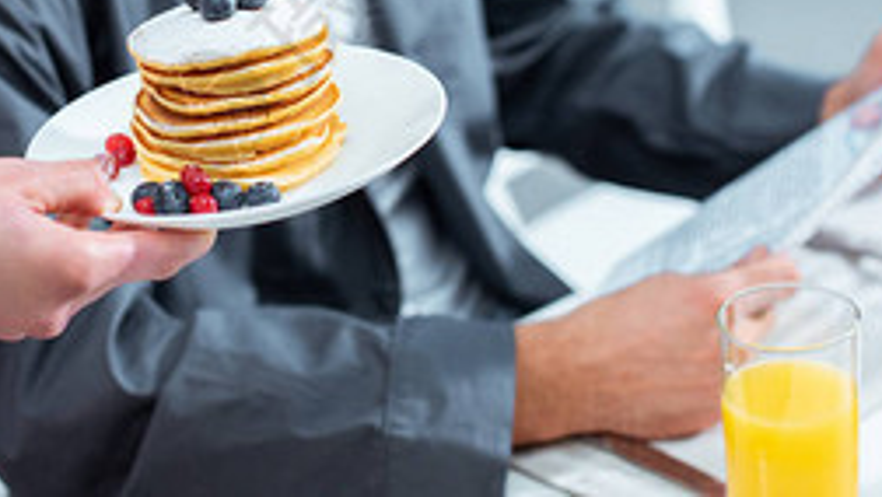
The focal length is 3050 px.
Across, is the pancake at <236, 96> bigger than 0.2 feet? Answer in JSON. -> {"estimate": true}
